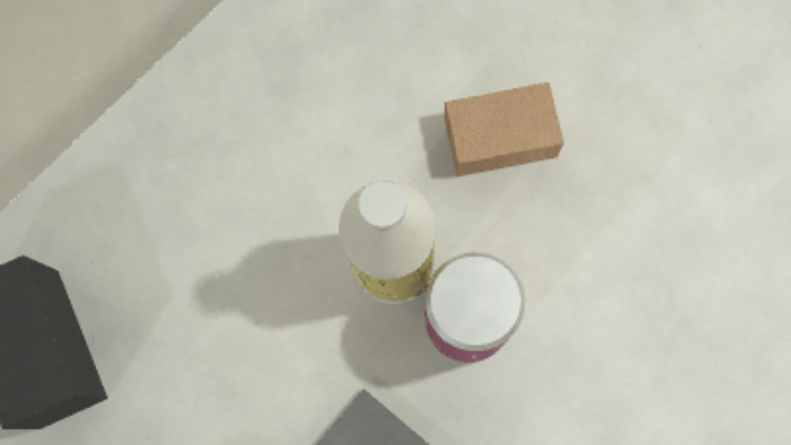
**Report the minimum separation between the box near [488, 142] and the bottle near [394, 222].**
about 63 mm

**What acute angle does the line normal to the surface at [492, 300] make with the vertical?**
about 0°

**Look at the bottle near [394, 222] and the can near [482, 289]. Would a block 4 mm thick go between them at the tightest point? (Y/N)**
Y

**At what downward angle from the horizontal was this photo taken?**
about 75°

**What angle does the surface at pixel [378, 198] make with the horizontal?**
about 0°

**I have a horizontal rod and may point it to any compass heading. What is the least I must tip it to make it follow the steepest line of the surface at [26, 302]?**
about 1°

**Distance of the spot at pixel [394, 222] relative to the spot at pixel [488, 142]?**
about 209 mm

